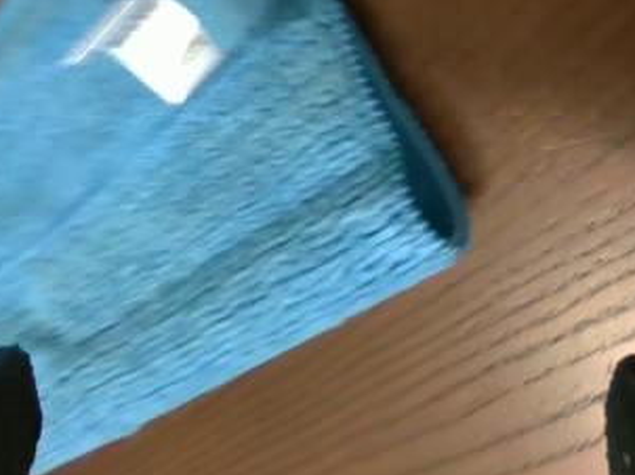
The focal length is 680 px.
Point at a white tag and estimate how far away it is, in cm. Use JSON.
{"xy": [160, 43], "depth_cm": 16.0}
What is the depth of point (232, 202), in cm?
17.0
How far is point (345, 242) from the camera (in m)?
0.156
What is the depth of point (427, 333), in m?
0.160
